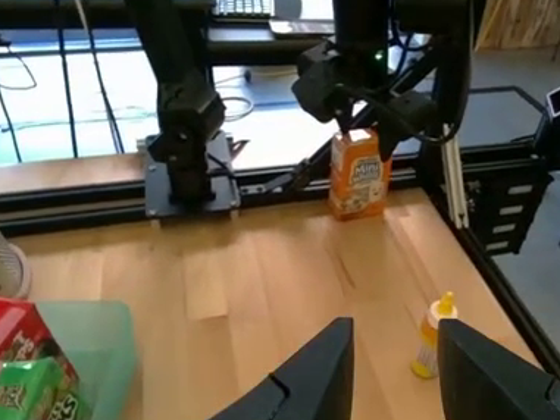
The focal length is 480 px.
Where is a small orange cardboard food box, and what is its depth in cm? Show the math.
Pixel: (360, 178)
Edges: (332, 173), (389, 176)
Size in pixels = √((389 − 332)² + (176 − 173)²) = 57 px
Real size ≈ 8.1 cm
Depth = focal length × real size ÷ size in pixels = 480 × 8.1 ÷ 57 = 68.2 cm
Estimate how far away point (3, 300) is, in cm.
38.7
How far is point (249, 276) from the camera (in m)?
0.598
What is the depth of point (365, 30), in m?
0.472
